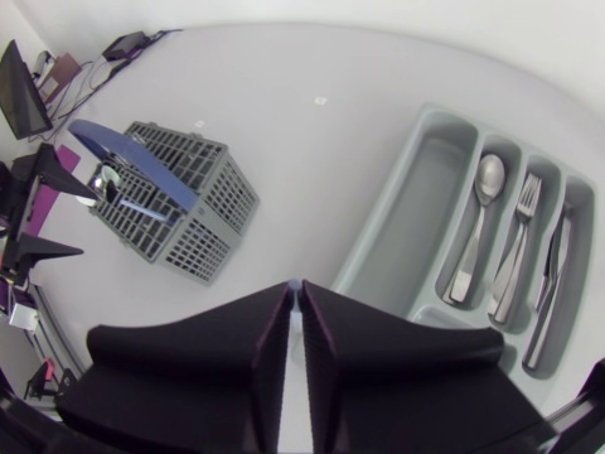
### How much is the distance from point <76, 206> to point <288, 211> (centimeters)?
roughly 53cm

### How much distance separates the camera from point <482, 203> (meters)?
roughly 0.31m

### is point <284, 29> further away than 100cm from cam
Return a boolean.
false

